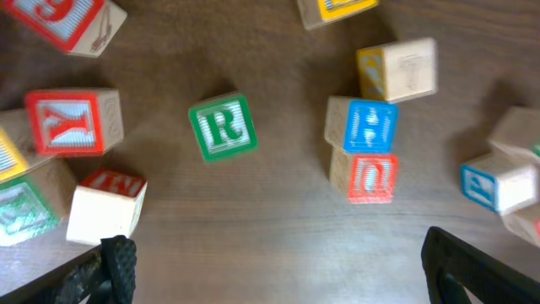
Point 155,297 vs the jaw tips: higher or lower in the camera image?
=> lower
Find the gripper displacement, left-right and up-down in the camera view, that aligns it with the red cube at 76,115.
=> left: 0.092 metres / up: 0.031 metres
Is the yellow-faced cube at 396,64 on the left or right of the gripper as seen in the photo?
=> right
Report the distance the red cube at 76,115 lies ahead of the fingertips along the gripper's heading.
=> 0.054 metres
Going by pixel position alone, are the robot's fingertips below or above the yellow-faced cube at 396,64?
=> below
